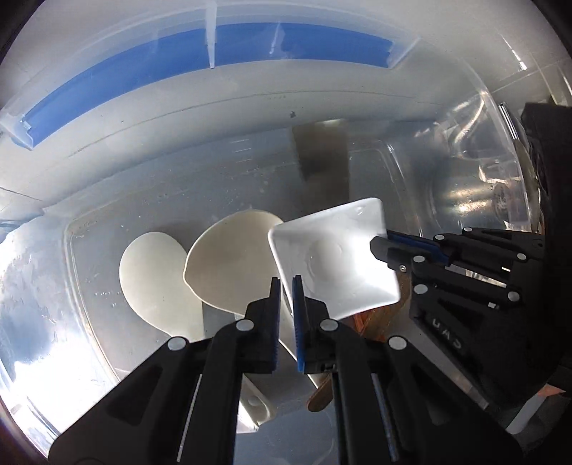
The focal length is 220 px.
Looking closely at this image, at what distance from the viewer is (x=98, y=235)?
0.146m

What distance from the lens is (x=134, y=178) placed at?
15.9 cm

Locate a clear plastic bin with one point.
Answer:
(464,118)

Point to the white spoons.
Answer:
[228,264]

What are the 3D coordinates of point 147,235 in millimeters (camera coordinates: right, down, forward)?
(-111, 3, 152)

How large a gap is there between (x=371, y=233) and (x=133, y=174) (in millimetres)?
203

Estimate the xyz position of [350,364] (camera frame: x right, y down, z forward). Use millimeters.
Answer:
(19, 39, 54)

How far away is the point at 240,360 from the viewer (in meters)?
0.060

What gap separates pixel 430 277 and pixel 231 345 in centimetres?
9.6

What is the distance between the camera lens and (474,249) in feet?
0.313

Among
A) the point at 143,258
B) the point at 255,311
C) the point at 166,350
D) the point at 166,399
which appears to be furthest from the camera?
the point at 143,258

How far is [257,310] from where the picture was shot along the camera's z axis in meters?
0.087

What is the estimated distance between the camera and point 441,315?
66 millimetres

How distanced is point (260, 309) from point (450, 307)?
0.082 metres

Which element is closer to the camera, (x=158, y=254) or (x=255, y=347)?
(x=255, y=347)

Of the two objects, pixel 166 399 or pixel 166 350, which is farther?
pixel 166 350

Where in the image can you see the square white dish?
(332,261)

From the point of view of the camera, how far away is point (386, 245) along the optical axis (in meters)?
0.131

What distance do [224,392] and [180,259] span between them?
5.30 inches

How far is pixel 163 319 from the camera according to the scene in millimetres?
146
